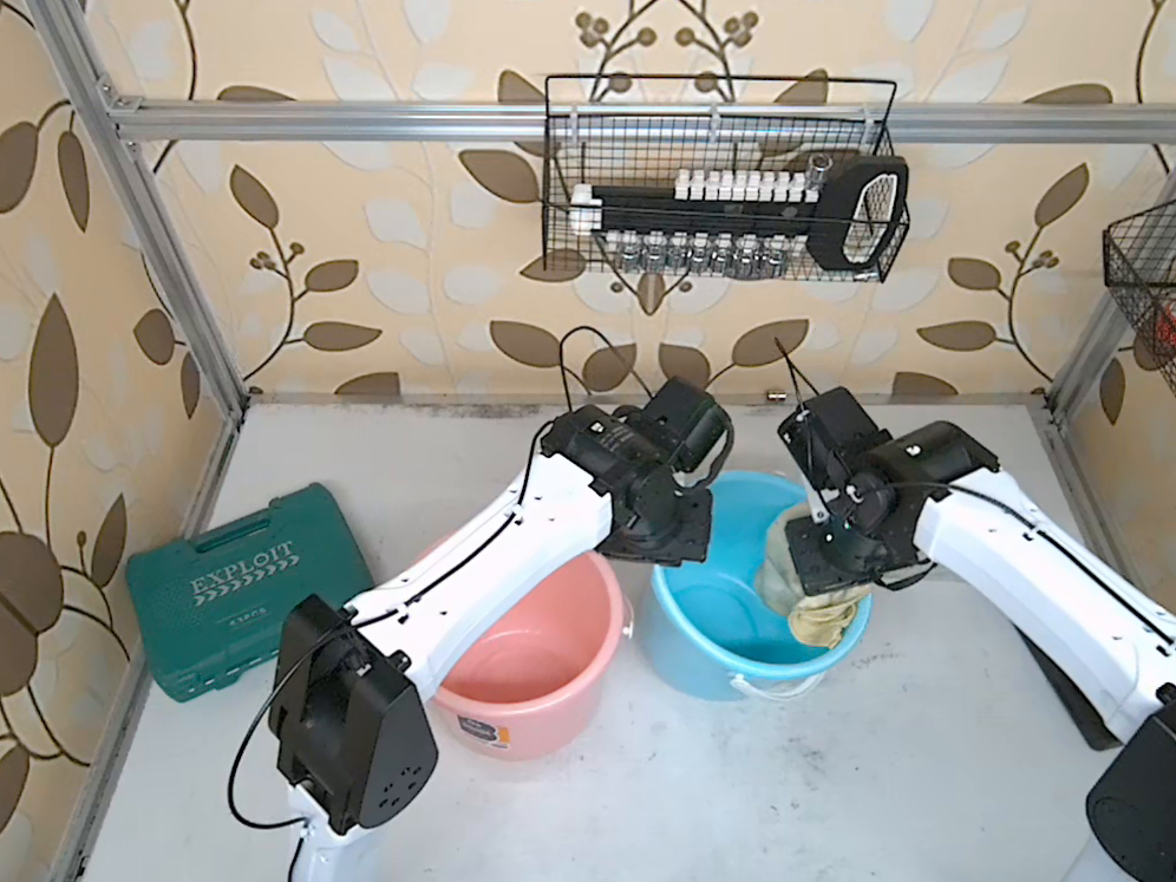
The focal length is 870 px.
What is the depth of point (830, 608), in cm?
81.6
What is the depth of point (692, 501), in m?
0.76
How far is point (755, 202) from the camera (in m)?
0.84
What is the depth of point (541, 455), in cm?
59.1
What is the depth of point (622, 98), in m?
0.93
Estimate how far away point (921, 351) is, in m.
1.20
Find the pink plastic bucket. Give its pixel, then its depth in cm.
(530, 691), 76.2 cm
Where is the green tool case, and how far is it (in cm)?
(210, 607), 96.1 cm
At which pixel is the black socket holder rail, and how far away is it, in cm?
(854, 208), 85.0 cm
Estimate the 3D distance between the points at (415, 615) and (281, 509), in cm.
61.8
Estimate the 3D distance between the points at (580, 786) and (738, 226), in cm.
58.9
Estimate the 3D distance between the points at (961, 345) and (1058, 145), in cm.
28.5
